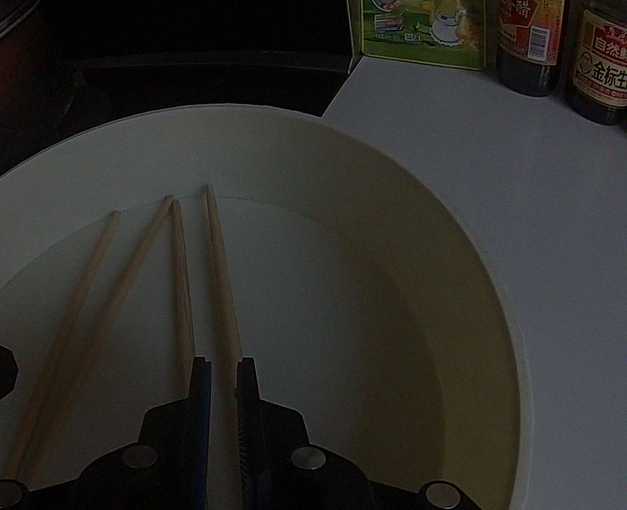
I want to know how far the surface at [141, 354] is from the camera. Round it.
Approximately 18 cm
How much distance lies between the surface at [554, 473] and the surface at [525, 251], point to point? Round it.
Approximately 13 cm
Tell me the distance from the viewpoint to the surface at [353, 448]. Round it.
Approximately 15 cm
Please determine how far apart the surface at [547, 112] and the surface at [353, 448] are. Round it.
Approximately 33 cm
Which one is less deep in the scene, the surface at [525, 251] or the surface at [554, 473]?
The surface at [554, 473]
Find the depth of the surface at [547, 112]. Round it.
Approximately 33 cm
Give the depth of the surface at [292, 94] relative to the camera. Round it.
Approximately 37 cm
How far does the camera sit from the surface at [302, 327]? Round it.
Approximately 19 cm
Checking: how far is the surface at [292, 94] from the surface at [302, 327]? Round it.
Approximately 25 cm
